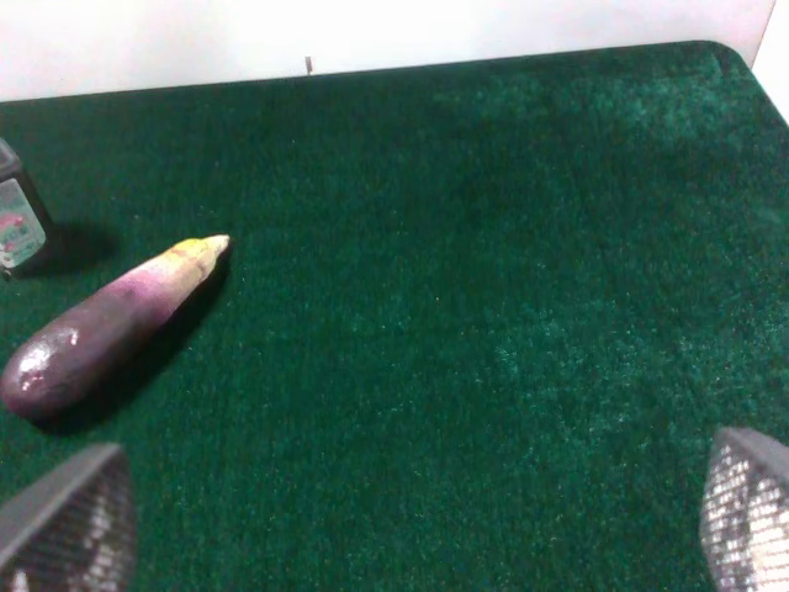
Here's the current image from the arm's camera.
- How far are the pincers' tips from the purple eggplant? Measure in millimeters.
= 365
